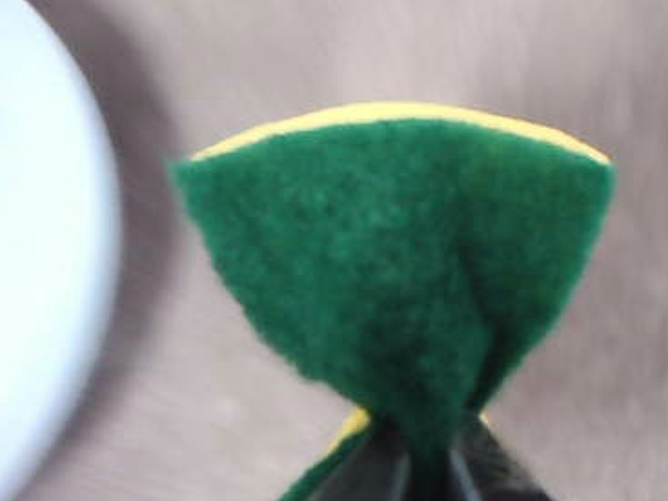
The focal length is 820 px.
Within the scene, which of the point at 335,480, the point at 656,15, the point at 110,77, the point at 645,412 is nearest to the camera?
the point at 335,480

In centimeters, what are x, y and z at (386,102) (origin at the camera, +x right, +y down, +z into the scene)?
(1.5, -4.3, 23.9)

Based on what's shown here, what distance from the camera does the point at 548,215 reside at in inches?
5.11

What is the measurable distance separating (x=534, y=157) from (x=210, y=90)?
141 millimetres

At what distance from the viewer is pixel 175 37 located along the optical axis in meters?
0.255

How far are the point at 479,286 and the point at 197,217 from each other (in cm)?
4.9

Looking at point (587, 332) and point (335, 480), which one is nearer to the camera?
point (335, 480)

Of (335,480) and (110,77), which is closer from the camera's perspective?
(335,480)

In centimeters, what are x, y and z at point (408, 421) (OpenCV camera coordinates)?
(1.1, 2.5, 11.9)

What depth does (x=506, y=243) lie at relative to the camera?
0.128m

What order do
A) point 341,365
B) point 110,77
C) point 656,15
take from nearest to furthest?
point 341,365 → point 656,15 → point 110,77

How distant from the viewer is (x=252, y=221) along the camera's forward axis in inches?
5.29

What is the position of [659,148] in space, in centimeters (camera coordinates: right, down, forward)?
(9.1, -2.9, 22.3)

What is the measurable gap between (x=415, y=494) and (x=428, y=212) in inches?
1.66

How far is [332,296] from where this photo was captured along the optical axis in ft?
0.417

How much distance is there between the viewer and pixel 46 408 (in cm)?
22.4

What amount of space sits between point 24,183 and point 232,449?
9.7 centimetres

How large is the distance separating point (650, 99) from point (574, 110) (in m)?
0.022

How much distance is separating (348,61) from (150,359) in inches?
4.05

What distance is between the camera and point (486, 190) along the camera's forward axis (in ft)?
0.420

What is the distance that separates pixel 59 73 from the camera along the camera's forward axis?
0.768 ft

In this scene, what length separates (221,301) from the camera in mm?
237

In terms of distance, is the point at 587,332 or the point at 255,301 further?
the point at 587,332
